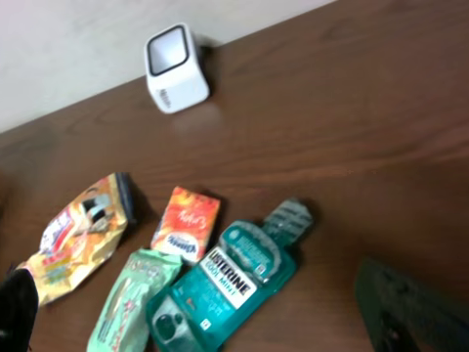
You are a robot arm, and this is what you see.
Operator: Checking: how far is the packet seen at (83, 233) from my camera right now?
Robot: 37.8 centimeters
Operator: how wide would u say the orange snack pack seen at (181, 239) is
Robot: 5.1 centimeters
Operator: How far back from the lens is the orange snack pack seen at (181, 239)?
Robot: 31.5 centimeters
